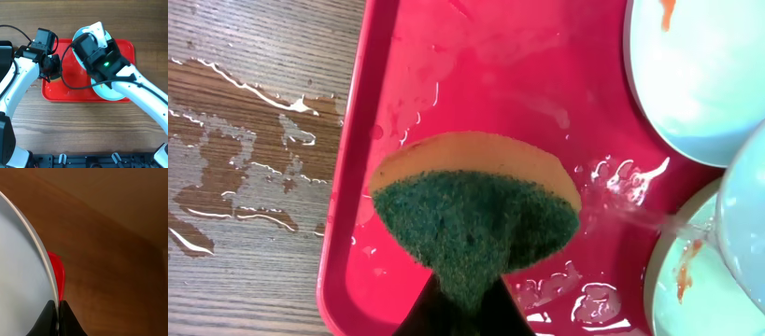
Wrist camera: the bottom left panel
distant one of the point at (66, 270), the wooden table seen at (110, 261) - the wooden table seen at (110, 261)
camera-to-point at (59, 254) distance - 39.4 cm
estimated depth of the point at (134, 271) - 61.8 cm
point-to-point distance the point at (113, 328)–the wooden table seen at (110, 261) - 20.4 cm
depth to the point at (113, 328) - 44.6 cm
distance from the point at (66, 270) to the point at (134, 271) - 32.7 cm
sensor-to-point at (115, 306) distance - 48.2 cm
